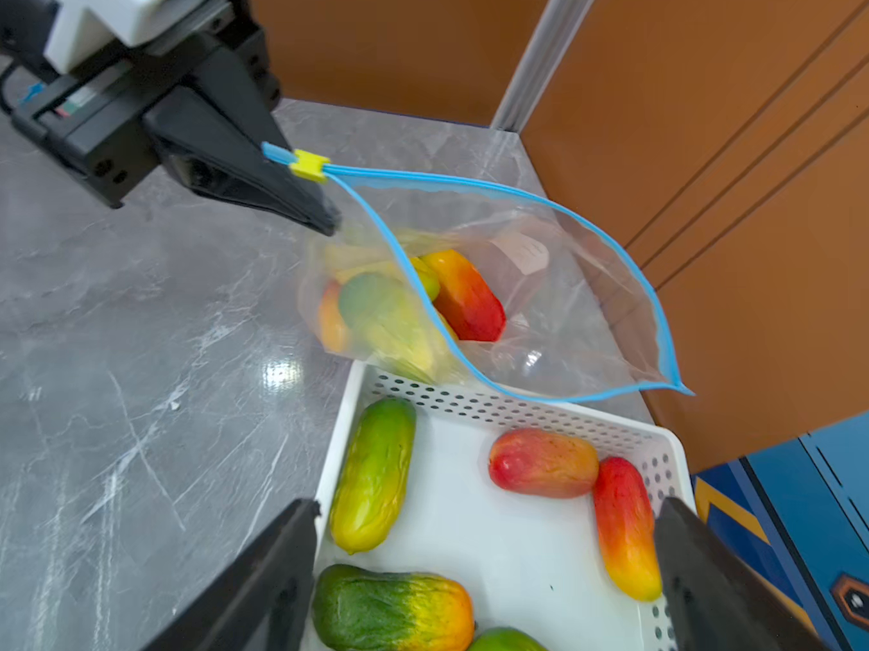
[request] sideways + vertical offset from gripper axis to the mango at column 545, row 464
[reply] Right by 52 millimeters, then down by 244 millimeters.
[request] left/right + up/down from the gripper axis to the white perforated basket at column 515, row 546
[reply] Right by 24 millimeters, then down by 306 millimeters.
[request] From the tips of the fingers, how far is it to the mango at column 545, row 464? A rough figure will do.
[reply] Approx. 338 millimeters.
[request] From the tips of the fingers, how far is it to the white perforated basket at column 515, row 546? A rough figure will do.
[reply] Approx. 363 millimeters.
